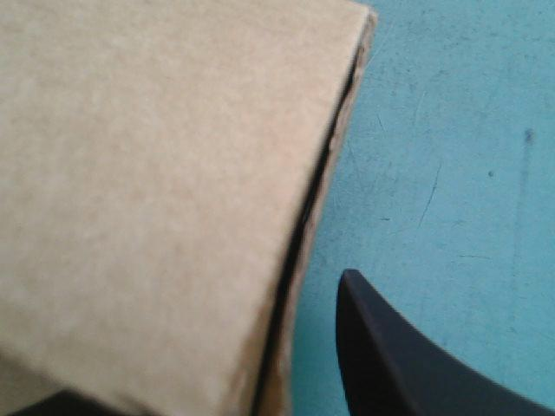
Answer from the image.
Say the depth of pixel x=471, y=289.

Estimated at 25.5 cm.

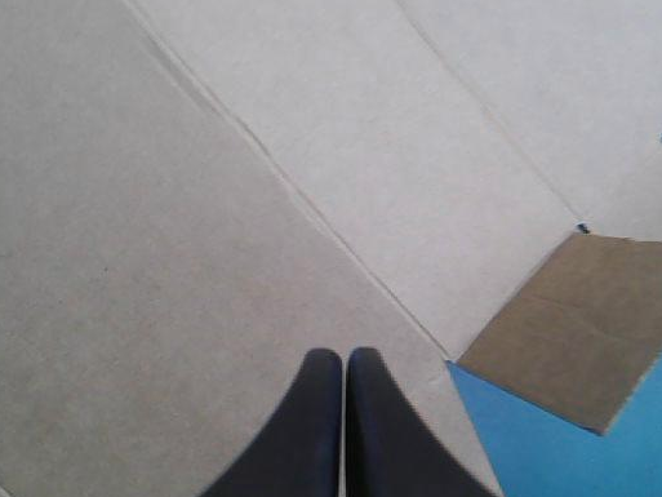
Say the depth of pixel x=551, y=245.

Estimated at 32.4 cm.

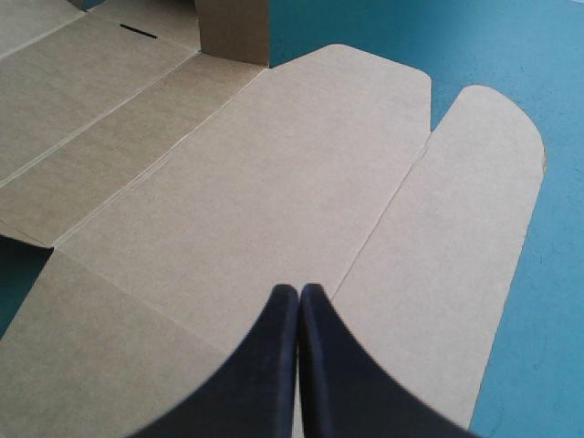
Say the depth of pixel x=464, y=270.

Estimated at 32.2 cm.

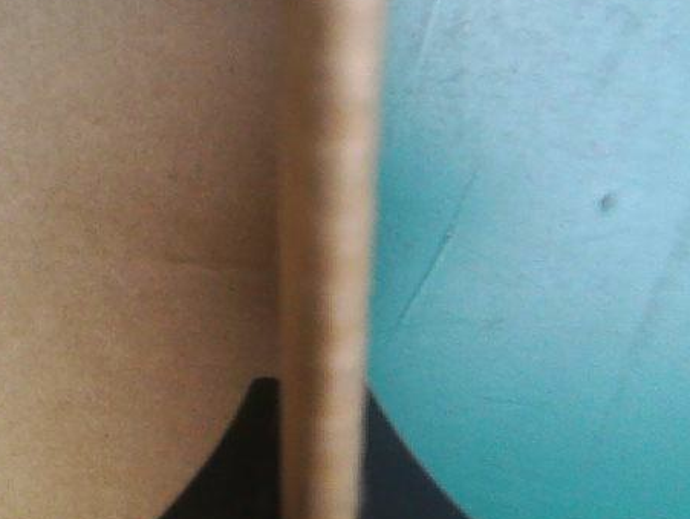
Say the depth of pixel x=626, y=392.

Estimated at 19.6 cm.

